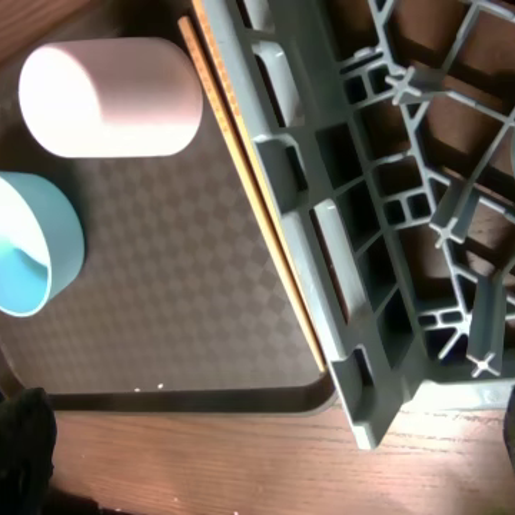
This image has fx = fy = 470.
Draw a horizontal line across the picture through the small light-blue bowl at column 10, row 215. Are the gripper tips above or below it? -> The gripper tips appear below the small light-blue bowl at column 10, row 215 in the picture.
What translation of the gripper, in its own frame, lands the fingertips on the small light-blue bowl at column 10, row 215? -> Measured from the fingertips in the end effector's frame, the small light-blue bowl at column 10, row 215 lies 22.5 cm to the left, 6.3 cm down and 30.4 cm forward.
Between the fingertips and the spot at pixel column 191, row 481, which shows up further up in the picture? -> In the picture, the fingertips appear further up.
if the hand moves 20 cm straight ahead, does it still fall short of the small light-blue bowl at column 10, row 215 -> yes
